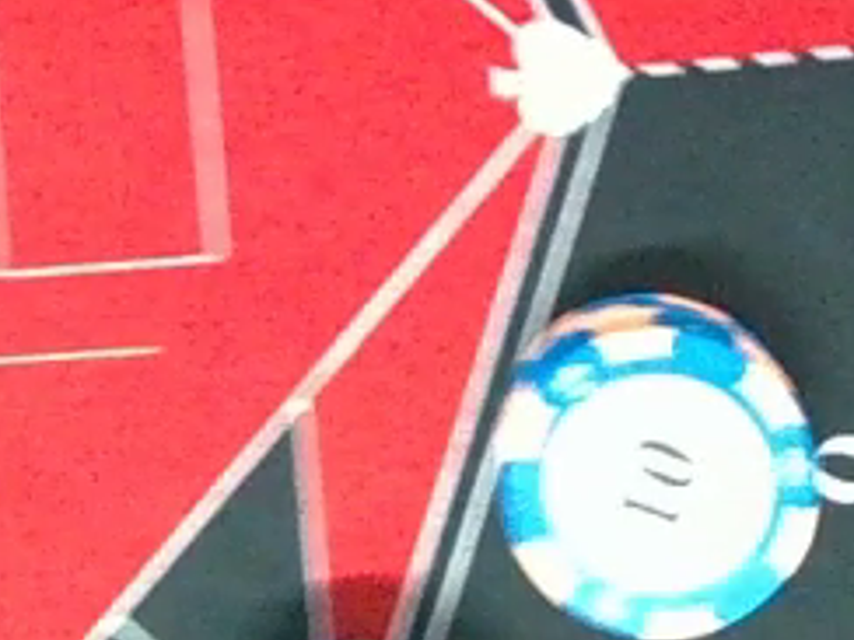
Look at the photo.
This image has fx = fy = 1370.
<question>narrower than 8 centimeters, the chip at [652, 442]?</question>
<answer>Yes</answer>
